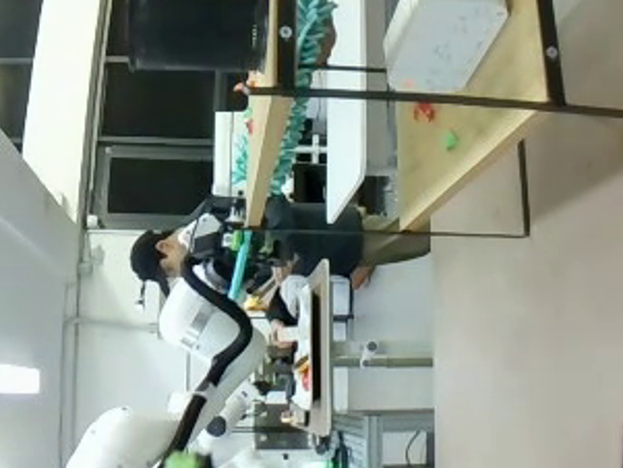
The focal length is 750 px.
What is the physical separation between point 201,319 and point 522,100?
0.718m

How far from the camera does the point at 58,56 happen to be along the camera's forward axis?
5.561 meters

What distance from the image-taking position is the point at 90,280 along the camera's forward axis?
5742mm

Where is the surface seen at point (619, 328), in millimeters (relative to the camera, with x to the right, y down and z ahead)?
(300, 91, 691)

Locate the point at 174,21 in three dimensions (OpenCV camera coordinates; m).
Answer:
(-0.099, -0.154, 0.529)

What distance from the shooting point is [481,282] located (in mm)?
1127

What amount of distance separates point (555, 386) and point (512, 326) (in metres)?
0.160

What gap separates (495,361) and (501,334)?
47 mm

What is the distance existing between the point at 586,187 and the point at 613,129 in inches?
3.24

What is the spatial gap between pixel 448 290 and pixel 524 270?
0.360m

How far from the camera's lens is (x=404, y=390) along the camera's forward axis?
11.589ft

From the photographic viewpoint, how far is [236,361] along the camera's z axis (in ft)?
3.657

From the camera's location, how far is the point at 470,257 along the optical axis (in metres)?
1.180

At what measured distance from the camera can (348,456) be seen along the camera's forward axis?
292.4 cm

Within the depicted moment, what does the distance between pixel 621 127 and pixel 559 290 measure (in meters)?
0.230

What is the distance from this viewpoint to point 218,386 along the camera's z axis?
1.107m

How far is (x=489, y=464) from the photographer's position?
3.433 ft

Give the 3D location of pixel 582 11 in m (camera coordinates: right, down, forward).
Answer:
(0.296, -0.245, 0.768)
